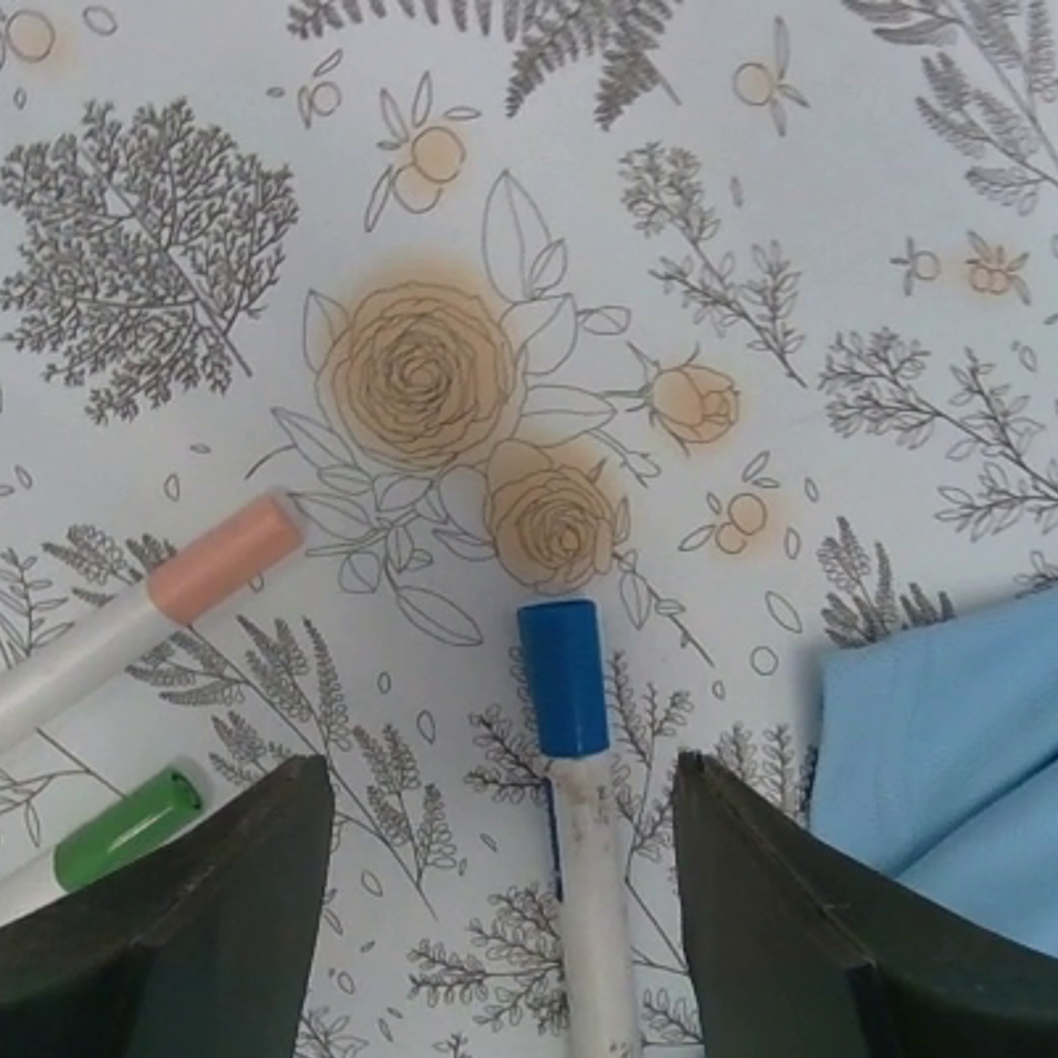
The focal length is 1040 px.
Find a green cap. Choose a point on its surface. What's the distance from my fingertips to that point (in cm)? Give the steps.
Where the fingertips would meet: at (500, 778), depth: about 14.9 cm
Green cap: at (167, 803), depth: about 21.2 cm
Ahead = object depth - fingertip depth = 21.2 - 14.9 = 6.3 cm
Right of the fingertips: about -6.9 cm
Down from the fingertips: about 1.3 cm
Straight-line distance = sqrt(ahead^2 + right^2 + down^2) = sqrt(6.3^2 + (-6.9)^2 + 1.3^2) = 9.4 cm
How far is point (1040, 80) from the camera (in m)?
0.215
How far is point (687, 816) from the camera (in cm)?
14.2
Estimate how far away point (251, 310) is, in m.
0.209
